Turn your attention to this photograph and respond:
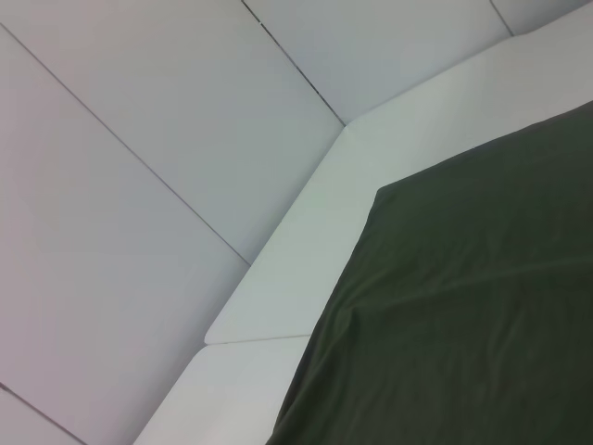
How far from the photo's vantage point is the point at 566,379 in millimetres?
389

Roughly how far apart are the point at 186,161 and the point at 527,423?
0.738m

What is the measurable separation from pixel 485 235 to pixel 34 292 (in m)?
0.623

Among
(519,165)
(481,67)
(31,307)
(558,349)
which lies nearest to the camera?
(558,349)

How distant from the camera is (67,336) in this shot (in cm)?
83.2

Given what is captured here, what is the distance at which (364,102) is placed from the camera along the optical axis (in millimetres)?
1164

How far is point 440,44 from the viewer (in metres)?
1.000

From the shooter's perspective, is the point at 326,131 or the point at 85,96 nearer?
the point at 85,96

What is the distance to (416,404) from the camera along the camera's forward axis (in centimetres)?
47.0

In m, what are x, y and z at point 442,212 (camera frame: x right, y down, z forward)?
(0.168, -0.014, 0.671)

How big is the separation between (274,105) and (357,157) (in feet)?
0.688

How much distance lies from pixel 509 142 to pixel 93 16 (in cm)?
67.3

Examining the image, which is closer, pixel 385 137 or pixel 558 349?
pixel 558 349

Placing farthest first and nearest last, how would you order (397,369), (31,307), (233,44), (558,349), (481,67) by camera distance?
1. (233,44)
2. (481,67)
3. (31,307)
4. (397,369)
5. (558,349)

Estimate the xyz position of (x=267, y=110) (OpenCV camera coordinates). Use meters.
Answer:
(-0.068, -0.224, 1.104)

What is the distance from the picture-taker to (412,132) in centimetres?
93.2

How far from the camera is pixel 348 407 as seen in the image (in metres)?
0.527

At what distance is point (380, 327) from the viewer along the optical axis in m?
0.585

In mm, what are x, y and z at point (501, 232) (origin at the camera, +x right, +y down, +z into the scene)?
(199, 8, 562)

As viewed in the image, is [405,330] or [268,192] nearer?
[405,330]

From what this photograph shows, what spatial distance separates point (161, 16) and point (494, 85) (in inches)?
22.52

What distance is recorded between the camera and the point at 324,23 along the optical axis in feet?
3.469

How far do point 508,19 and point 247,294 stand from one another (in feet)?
2.013
